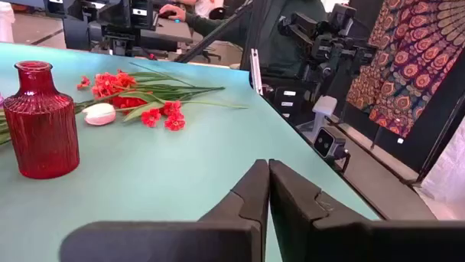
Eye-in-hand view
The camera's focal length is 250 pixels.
Question: if the hand moves 30cm straight ahead, does it still fall short of the red vase
Yes or no?
Answer: No

Question: How far is it, along the gripper's heading, from the fingertips to the leaf at (154,105)? Tell me briefly.
Answer: 35.3cm from the fingertips.

Question: Left or right: where is the red vase relative to the jaws? Tell me briefly.
Answer: Left, judging by the image.

